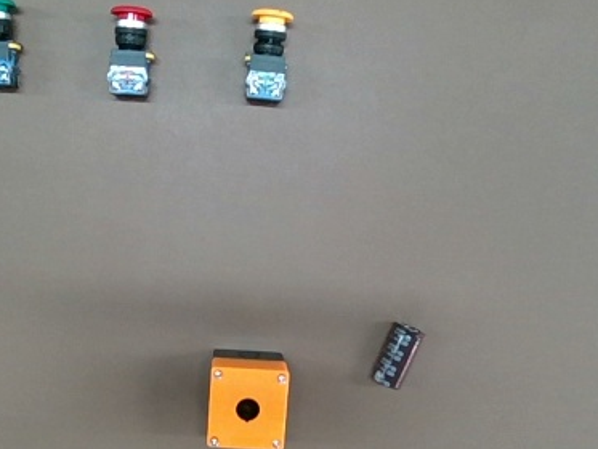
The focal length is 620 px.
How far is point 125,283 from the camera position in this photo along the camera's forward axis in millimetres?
605

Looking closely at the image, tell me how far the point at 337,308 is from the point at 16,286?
32.4 cm

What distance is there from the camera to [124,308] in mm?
607

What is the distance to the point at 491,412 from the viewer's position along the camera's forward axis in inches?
26.05

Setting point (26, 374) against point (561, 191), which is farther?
point (561, 191)

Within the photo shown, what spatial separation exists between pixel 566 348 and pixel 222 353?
35.4 centimetres

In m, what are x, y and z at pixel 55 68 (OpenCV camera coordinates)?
(-0.234, -0.150, 0.579)

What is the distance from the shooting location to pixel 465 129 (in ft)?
2.070

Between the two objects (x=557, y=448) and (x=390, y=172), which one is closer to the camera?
(x=390, y=172)

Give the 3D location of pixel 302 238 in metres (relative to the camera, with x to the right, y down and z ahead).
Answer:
(0.001, 0.014, 0.622)

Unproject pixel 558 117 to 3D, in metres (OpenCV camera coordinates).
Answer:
(0.249, -0.102, 0.641)

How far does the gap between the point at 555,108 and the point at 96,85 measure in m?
0.444

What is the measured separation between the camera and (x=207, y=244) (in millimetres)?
611

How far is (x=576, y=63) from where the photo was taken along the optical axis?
0.638 m

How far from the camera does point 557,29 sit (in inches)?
24.89

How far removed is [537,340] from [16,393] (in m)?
0.539

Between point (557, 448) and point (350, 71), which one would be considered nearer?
point (350, 71)

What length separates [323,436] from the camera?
0.643 metres

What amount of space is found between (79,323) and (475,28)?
0.481 meters

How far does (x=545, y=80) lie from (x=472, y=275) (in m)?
0.199

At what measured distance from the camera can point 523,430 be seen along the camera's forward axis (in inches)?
26.27
